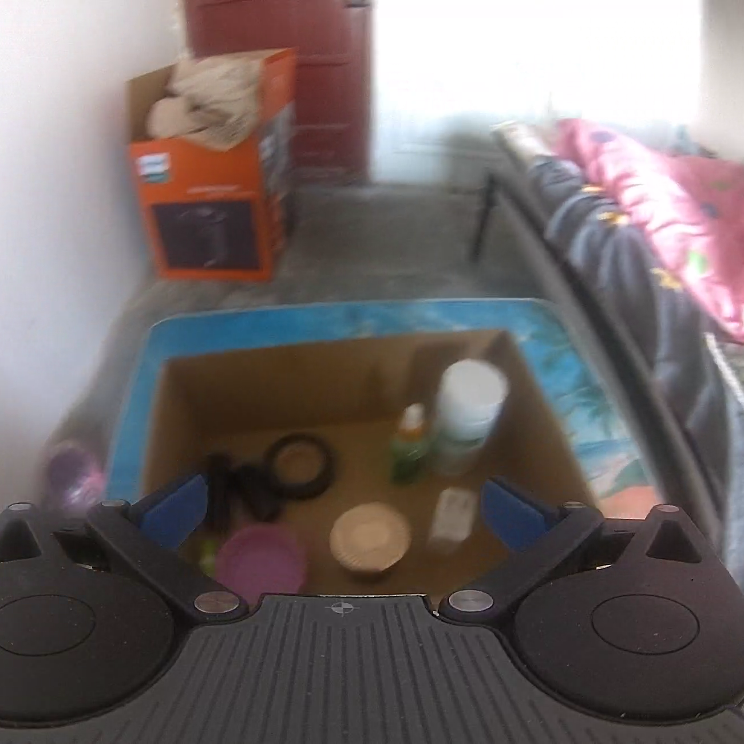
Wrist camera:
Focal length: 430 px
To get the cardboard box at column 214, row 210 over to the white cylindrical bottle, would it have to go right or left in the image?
right
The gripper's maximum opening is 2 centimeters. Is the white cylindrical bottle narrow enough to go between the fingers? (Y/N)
N
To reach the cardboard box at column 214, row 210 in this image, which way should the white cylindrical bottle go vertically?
up
